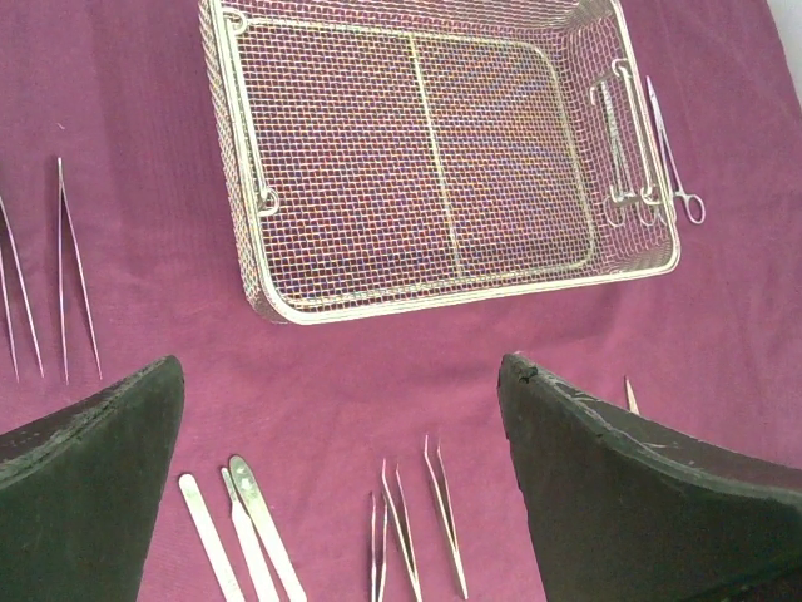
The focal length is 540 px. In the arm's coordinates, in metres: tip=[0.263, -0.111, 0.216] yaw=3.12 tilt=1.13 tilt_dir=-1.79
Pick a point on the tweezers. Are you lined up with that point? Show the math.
Tweezers: at (1, 226)
Going straight down, the gripper lands at: (217, 394)
Offset right in the picture ≈ -0.126 m
Offset up in the picture ≈ 0.093 m
Picture right, in the arm's axes = (cos(yaw), sin(yaw)) = (cos(3.12), sin(3.12)) = (-1.000, 0.022)
Picture up, in the arm's axes = (-sin(yaw), cos(yaw)) = (-0.022, -1.000)
Move = offset right × picture right + offset up × picture up = -0.126 × (-1.000, 0.022) + 0.093 × (-0.022, -1.000) = (0.124, -0.096) m
New position = tip + move = (0.263, -0.111) + (0.124, -0.096) = (0.387, -0.207) m
Length of the move = √(0.124² + (-0.096)²) = 0.157 m
Lined up (within 0.02 m)? 0.157 ≥ 0.02, so no
